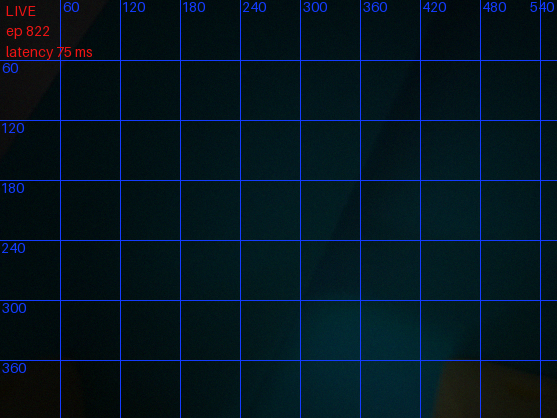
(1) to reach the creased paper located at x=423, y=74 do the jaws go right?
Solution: yes
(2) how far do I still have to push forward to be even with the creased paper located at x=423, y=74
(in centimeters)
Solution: Estimated 1.2 cm.
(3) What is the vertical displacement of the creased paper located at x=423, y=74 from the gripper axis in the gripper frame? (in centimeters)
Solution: Nudge it 4.4 cm up.
